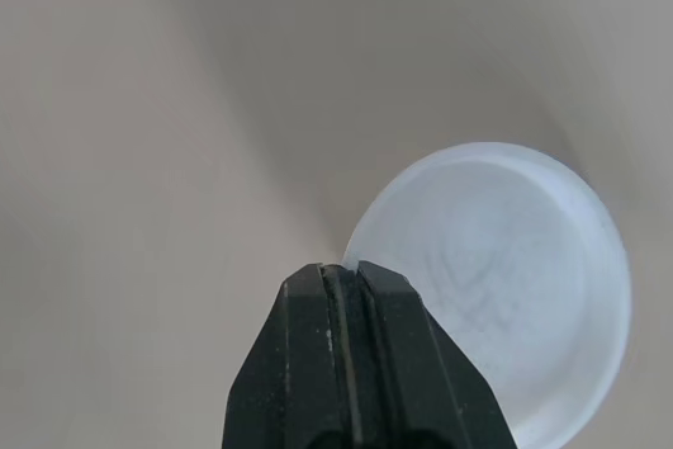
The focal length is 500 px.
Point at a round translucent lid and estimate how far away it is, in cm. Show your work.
Pixel: (497, 287)
Edge pixels: (410, 165), (612, 383)
Size in pixels = √((612 − 410)² + (383 − 165)²) = 297 px
Physical size ≈ 7.2 cm
Depth = focal length × physical size / size in pixels = 500 × 7.2 / 297 = 12.1 cm
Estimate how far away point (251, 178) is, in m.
0.120
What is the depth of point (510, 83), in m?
0.121
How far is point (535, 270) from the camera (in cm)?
11.7
